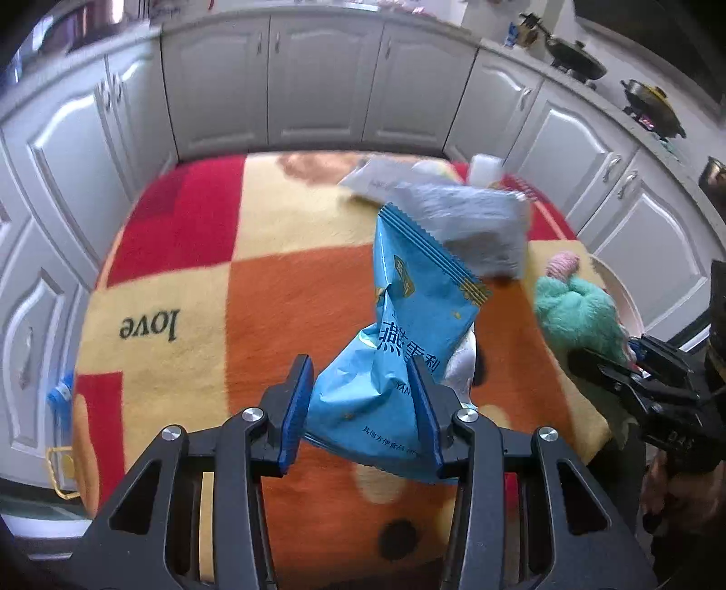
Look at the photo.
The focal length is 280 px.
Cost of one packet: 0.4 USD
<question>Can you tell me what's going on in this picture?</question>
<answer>A black gripper is holding a blue packet over a table with a colourful patterned cover, in a kitchen with white cabinets, while another black gripper on the right is by a soft green item.</answer>
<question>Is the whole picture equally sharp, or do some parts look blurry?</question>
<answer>Some parts look blurry, such as the grey packet towards the back of the table.</answer>
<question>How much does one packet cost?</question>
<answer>0.4 USD</answer>
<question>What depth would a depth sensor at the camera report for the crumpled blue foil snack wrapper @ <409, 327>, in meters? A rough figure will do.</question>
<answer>about 0.12 m</answer>
